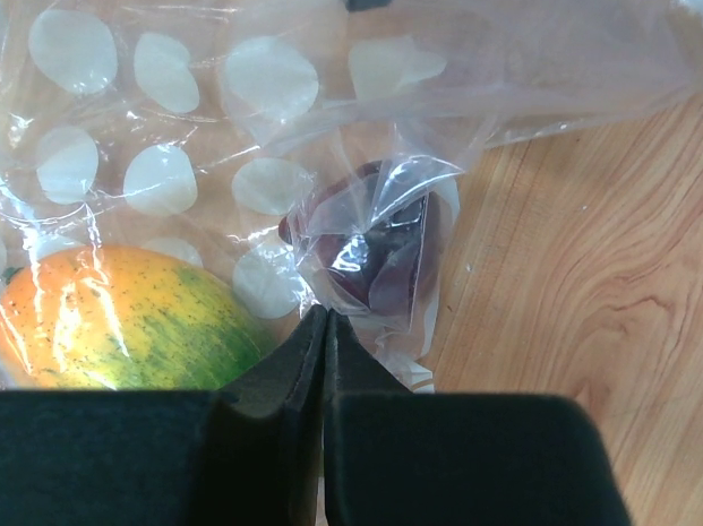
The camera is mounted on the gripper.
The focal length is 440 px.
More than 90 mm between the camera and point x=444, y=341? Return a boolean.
true
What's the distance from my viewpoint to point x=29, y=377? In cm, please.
11.7 cm
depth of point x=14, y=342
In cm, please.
12.0 cm
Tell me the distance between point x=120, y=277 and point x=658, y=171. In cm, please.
19.1 cm
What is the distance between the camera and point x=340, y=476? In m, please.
0.030 m
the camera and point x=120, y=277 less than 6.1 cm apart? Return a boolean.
false
